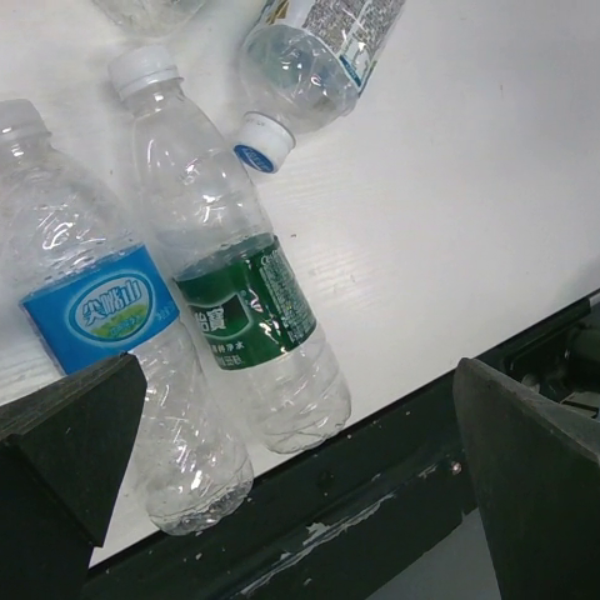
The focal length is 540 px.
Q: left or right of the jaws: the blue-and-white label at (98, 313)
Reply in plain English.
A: Left for the blue-and-white label at (98, 313).
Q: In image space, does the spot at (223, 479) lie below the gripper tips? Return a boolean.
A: True.
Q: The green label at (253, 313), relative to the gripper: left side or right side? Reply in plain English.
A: Going by the photo, left.
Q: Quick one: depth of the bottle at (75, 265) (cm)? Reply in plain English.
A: 23.4 cm from the camera.
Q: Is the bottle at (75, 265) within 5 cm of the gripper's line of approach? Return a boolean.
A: false
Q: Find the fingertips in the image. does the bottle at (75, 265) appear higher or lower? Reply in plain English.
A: In the image, the bottle at (75, 265) appears higher than the fingertips.
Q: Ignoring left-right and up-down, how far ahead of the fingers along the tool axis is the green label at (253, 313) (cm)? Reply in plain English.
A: About 9.2 cm, forward only.
